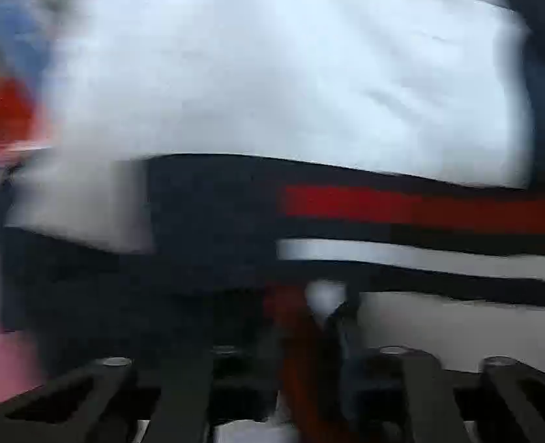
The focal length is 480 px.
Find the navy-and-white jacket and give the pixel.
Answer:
[296, 77]

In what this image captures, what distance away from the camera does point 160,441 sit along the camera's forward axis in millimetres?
64

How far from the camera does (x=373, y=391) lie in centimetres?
8.8

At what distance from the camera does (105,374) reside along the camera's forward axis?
84mm

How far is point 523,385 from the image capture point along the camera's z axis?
0.077 meters

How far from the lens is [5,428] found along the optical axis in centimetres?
6.2

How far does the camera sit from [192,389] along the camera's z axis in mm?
80

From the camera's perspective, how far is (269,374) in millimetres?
95
